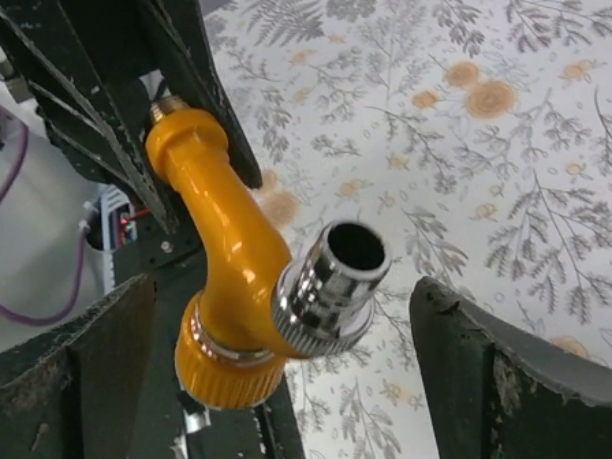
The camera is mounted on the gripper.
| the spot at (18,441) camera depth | 7.2 centimetres |
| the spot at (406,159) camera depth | 45.1 centimetres |
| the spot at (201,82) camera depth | 17.7 centimetres |
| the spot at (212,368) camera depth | 16.2 centimetres |
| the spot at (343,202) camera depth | 45.5 centimetres |
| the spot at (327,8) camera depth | 59.5 centimetres |
